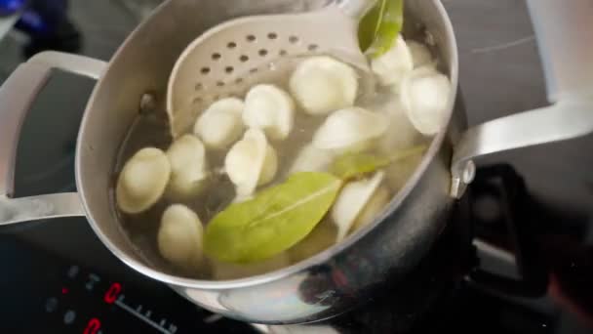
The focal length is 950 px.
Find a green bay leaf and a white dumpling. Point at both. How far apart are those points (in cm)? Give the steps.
Green bay leaf: at (271, 219), depth: about 45.0 cm
White dumpling: at (350, 129), depth: about 48.8 cm
Offset in the image plane: about 5.9 cm
Depth offset = 48.8 - 45.0 = 3.8 cm
Total distance = sqrt(offset in the image plane^2 + depth offset^2) = sqrt(5.9^2 + 3.8^2) = 7.0 cm
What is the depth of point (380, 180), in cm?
45.2
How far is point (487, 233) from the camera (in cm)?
48.8
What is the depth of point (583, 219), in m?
0.478
